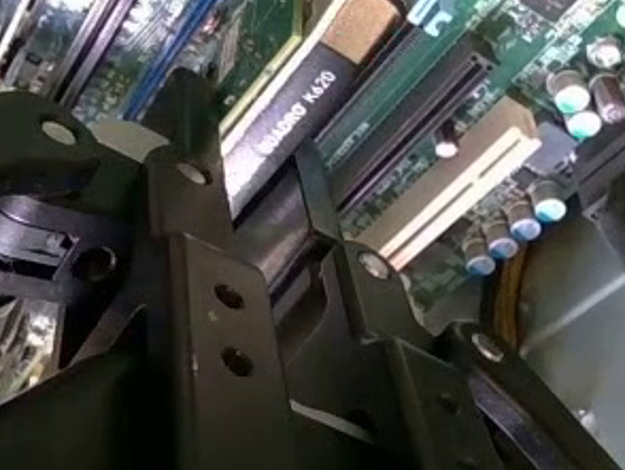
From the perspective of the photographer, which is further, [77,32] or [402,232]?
[402,232]

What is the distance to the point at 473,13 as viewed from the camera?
0.205 m

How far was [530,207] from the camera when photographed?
24.0cm

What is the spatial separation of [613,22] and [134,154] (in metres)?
0.136

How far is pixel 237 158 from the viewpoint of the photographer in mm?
139

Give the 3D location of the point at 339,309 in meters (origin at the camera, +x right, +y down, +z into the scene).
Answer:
(0.003, 0.010, 0.117)

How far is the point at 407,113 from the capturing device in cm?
21.7

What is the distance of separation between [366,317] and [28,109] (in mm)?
52

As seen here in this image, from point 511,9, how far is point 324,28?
0.092 metres

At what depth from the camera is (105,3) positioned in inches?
7.79

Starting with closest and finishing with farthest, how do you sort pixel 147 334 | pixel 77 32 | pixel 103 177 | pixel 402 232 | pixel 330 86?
pixel 147 334, pixel 103 177, pixel 330 86, pixel 77 32, pixel 402 232

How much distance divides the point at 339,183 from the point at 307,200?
10.4 centimetres

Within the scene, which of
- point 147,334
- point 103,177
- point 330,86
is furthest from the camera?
point 330,86

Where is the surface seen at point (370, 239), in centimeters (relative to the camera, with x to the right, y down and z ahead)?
(1.6, 0.1, 24.4)

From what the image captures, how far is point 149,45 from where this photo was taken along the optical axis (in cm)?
20.8

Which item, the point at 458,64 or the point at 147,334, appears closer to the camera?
the point at 147,334

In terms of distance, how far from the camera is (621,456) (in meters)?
0.206

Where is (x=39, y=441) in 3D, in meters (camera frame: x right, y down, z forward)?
(-0.024, 0.018, 0.071)

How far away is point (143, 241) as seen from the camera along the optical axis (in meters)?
0.101

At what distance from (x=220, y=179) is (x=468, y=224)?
5.61 inches

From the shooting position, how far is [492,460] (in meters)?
0.094

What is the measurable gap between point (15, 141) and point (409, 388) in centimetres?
5.4

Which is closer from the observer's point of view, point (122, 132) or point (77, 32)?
point (122, 132)
